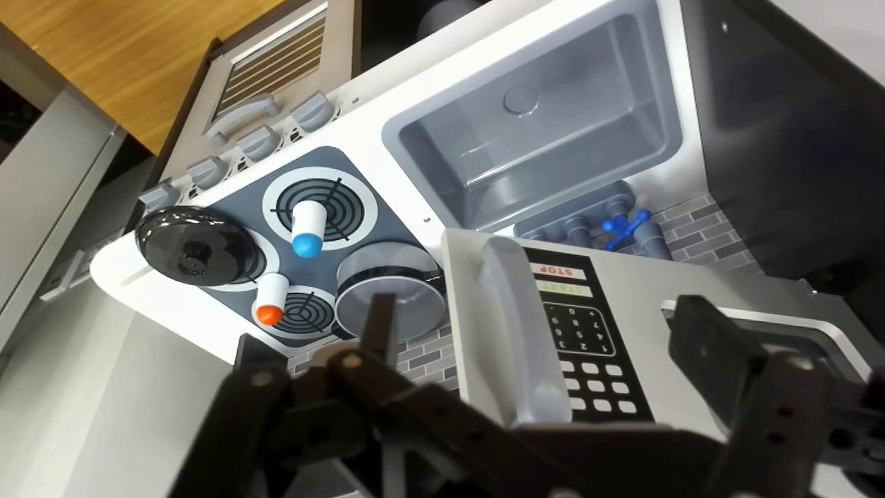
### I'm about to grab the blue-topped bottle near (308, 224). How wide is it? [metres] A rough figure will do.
0.03 m

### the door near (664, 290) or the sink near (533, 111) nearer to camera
The door

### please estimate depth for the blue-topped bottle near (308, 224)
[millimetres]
506 mm

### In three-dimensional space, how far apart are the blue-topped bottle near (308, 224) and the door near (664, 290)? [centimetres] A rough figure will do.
34 cm

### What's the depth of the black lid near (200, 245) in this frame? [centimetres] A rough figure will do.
54 cm

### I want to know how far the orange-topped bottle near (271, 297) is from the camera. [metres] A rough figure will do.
0.58 m

